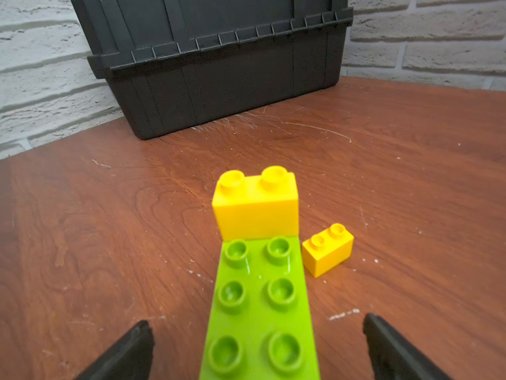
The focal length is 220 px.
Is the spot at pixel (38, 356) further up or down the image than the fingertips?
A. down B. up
A. down
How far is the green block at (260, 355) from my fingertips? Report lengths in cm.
2.3 centimetres
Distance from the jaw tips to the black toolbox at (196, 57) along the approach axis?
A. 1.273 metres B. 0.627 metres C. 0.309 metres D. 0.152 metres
C. 0.309 metres
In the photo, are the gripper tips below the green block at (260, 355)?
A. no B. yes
A. no
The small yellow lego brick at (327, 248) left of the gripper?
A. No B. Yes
A. No
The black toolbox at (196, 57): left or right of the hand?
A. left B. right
A. left
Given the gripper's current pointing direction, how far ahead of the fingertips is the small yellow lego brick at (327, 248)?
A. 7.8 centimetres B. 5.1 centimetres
B. 5.1 centimetres
